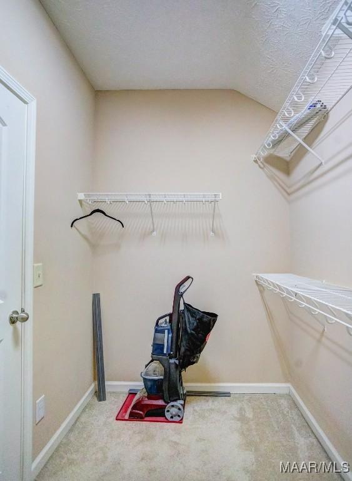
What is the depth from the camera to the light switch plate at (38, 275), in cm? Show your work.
Opposite edges: (38, 263), (38, 287)
Physical size across the view: about 13.7 cm
Size in the image = 287 - 263 = 24 px
Focal length: about 230 px
Distance = focal length * physical size / size in the image = 230 * 13.7 / 24 = 131.3 cm
